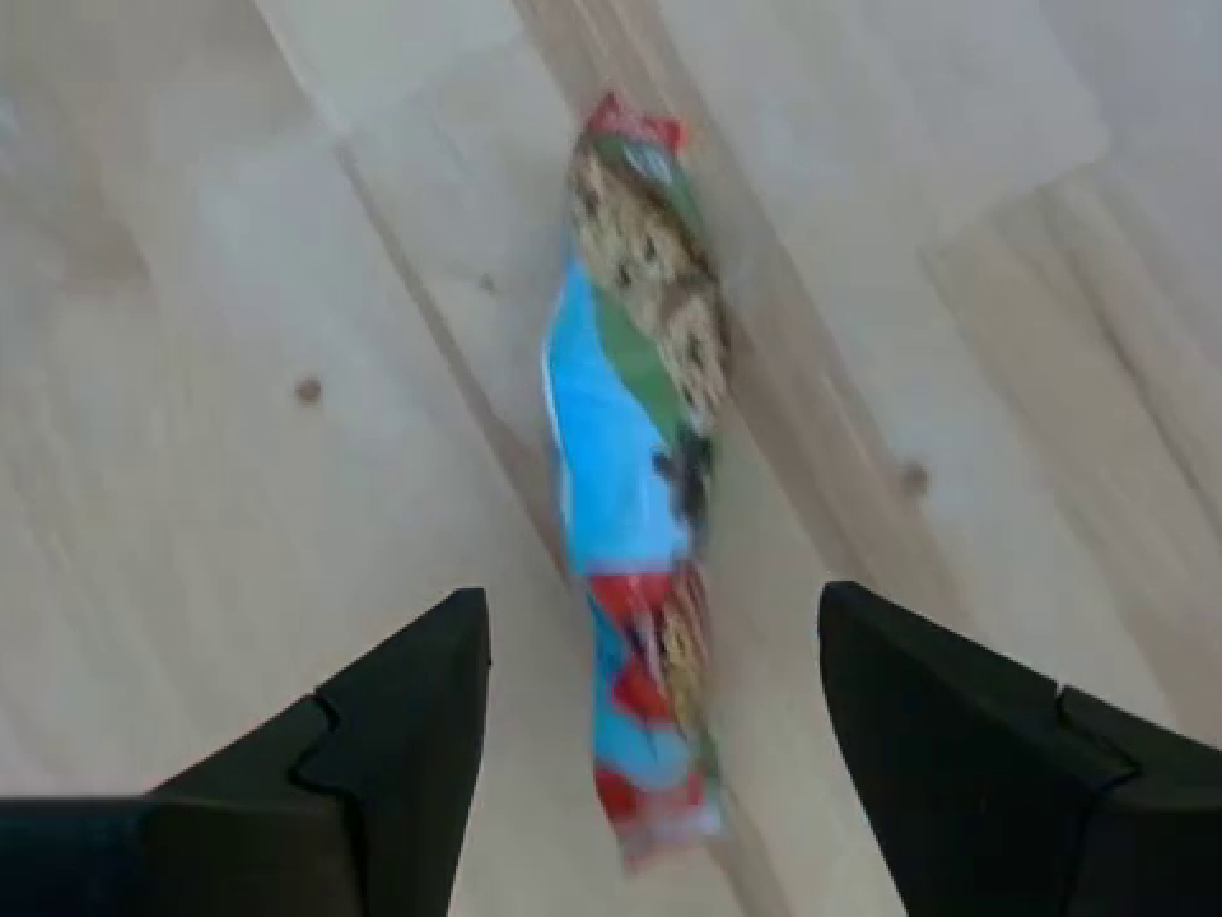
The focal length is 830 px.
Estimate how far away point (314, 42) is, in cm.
17.0
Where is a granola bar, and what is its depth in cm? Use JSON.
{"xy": [637, 472], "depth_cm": 13.6}
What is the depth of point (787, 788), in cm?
16.0
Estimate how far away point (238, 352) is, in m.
0.169
